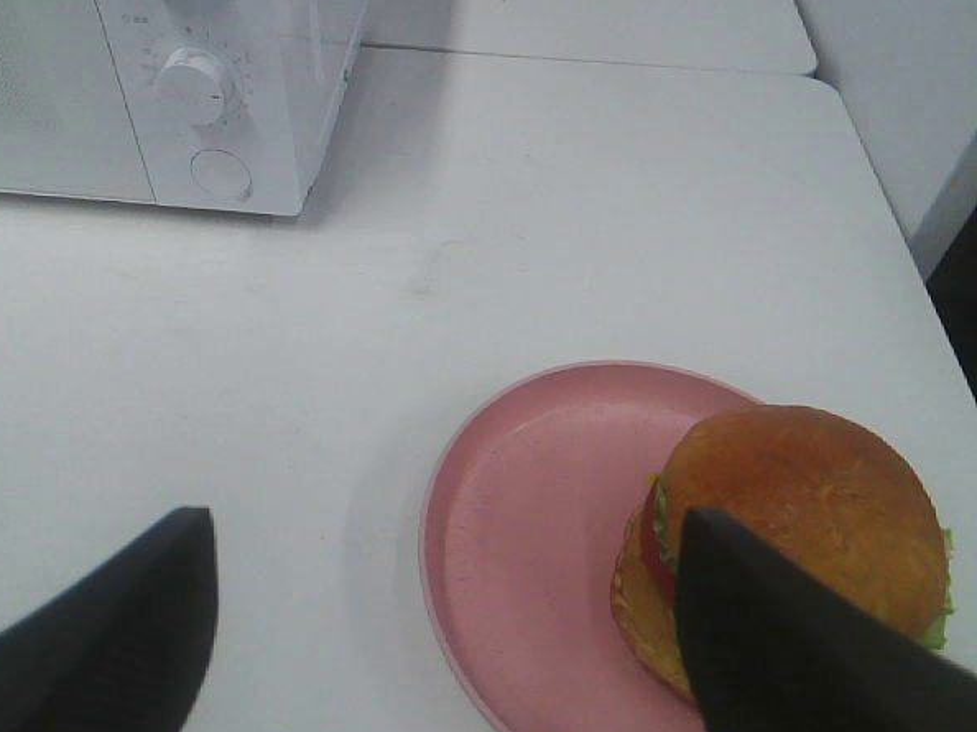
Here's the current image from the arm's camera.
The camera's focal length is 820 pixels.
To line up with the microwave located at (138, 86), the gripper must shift left.
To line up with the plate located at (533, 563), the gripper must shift right.
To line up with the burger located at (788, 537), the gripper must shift right.
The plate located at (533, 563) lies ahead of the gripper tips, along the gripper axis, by 0.21 meters.
